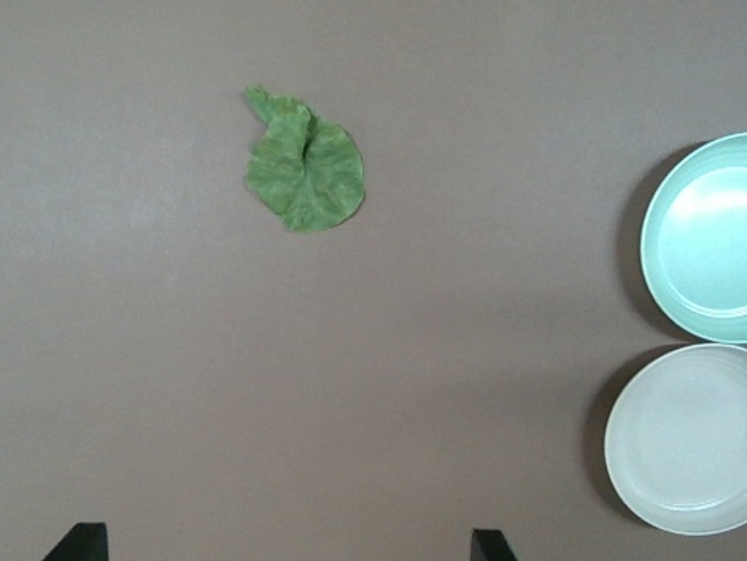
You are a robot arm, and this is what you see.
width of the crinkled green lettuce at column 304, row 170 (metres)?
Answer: The crinkled green lettuce at column 304, row 170: about 0.107 metres.
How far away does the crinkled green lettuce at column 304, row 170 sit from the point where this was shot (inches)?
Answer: Roughly 23.2 inches from the viewpoint.
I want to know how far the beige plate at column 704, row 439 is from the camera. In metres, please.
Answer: Estimated at 0.623 metres.
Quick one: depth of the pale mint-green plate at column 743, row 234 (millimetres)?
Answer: Its depth is about 592 millimetres.
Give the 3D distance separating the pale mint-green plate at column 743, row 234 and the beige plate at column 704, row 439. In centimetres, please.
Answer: ~20.8 centimetres
